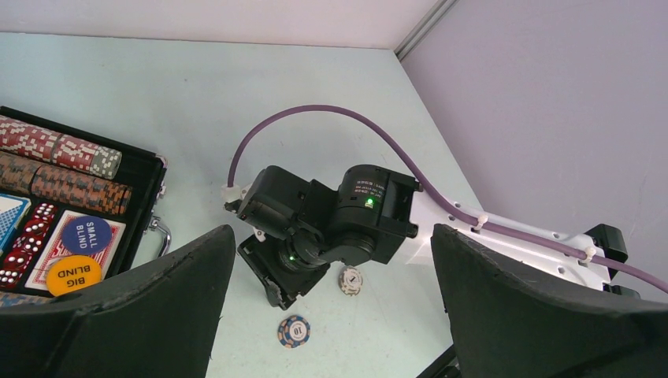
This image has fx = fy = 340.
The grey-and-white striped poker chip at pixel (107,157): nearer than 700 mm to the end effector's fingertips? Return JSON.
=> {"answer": true}
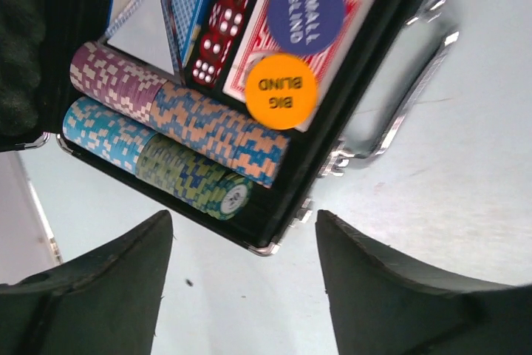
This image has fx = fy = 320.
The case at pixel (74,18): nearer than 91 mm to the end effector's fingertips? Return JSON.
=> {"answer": false}
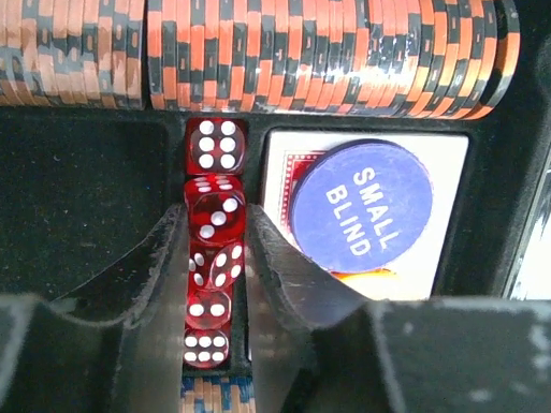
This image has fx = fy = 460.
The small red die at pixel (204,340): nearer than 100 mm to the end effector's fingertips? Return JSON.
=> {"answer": true}
